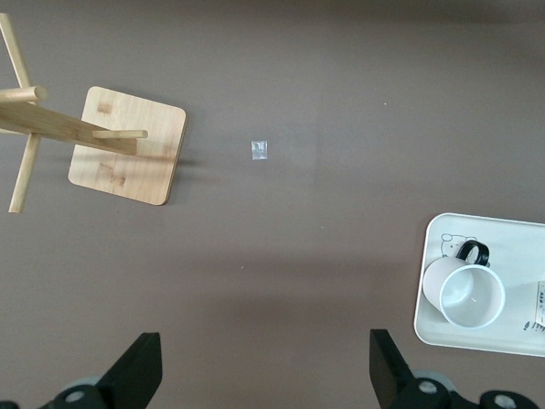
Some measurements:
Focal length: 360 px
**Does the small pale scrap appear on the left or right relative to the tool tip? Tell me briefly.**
Left for the small pale scrap.

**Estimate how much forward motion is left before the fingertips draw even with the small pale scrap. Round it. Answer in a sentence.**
The small pale scrap is 42 centimeters ahead.

